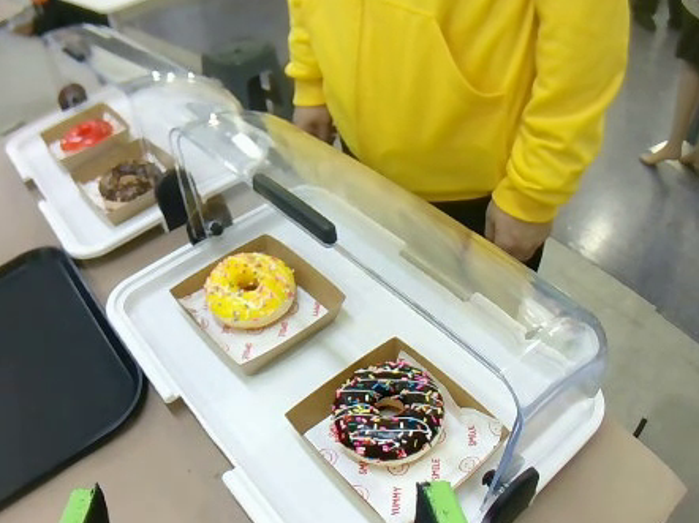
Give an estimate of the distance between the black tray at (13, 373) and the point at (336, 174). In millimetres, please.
419
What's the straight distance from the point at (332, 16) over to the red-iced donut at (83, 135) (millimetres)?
489
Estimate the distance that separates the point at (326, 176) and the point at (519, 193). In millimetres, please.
223
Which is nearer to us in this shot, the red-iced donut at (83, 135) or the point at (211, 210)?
point at (211, 210)
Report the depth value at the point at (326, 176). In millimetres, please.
478
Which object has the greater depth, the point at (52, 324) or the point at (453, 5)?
point at (52, 324)
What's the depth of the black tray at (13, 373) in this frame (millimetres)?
554
